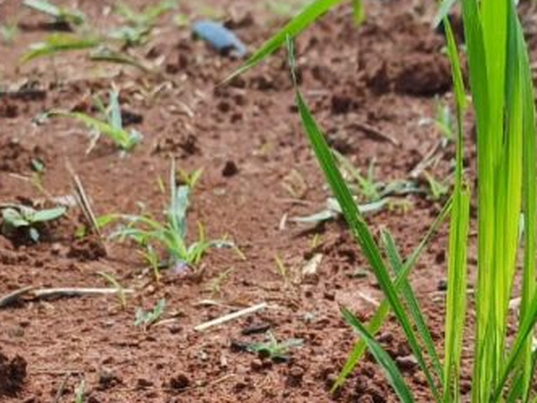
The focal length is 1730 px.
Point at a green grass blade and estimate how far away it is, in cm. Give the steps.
Position in the image: (361, 233)
Edges: (296, 88), (439, 395)
Apparent span = sqrt((439 - 296)^2 + (395 - 88)^2) = 339 px
Actual span ≈ 16.7 cm
Distance = focal length * actual span / apparent span = 1730 * 16.7 / 339 = 85.2 cm
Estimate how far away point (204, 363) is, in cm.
110.3
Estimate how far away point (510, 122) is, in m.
0.835
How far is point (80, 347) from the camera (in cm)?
113.5
